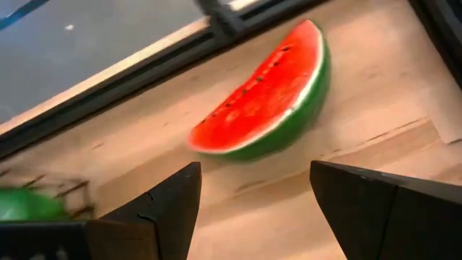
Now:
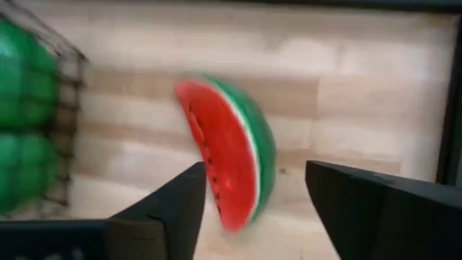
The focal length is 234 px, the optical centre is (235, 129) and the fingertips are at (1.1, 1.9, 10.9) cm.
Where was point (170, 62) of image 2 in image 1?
[166, 141]
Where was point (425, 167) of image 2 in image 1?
[457, 112]
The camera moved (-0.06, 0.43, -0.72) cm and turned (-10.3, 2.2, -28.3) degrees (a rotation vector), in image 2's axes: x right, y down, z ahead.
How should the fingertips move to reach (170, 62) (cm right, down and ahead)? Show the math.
Match in image 1: (166, 141)
Lens distortion: small
Corrected for the turn = (166, 141) rotated by (10.3, -2.2, 28.3) degrees = (168, 63)
Disparity in x = 168 - 170 = -2 px, too small to triangulate
Depth: about 22.8 cm
Right of the camera = (x - centre x) * depth / focal length = (170 - 235) * 22.8 / 234 = -6.3 cm
Down from the camera = (y - centre y) * depth / focal length = (62 - 129) * 22.8 / 234 = -6.5 cm
Offset = (right, down, depth) - fingertips = (-6.3, -6.5, 22.8) - (1.1, 1.9, 10.9) = (-7.4, -8.4, 11.9) cm
Would closing now pinch that exact spot? no
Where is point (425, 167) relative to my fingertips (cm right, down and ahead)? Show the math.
Match in image 1: (457, 112)
Lens distortion: small
Corrected for the turn = (457, 112) rotated by (10.3, -2.2, 28.3) degrees = (431, 174)
Disparity in y = 174 - 167 = 7 px, too small to triangulate
Depth: about 19.0 cm
Right of the camera: about 15.6 cm
Down from the camera: about 3.1 cm
Offset = (right, down, depth) - fingertips = (15.6, 3.1, 19.0) - (1.1, 1.9, 10.9) = (14.5, 1.2, 8.1) cm
Would closing now pinch that exact spot? no
